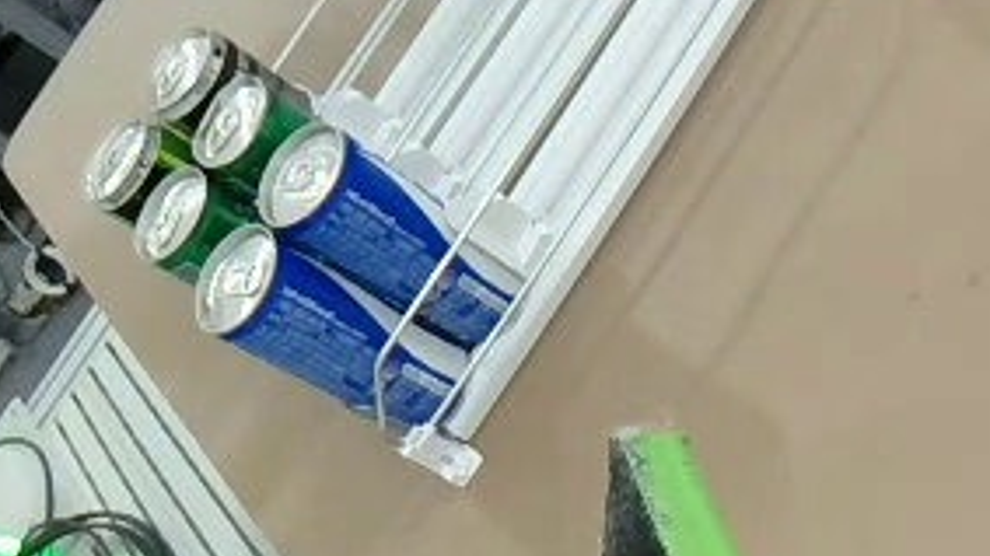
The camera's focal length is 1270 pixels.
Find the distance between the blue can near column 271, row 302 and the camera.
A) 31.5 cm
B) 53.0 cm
B)
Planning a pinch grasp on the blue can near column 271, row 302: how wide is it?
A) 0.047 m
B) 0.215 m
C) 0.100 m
A)
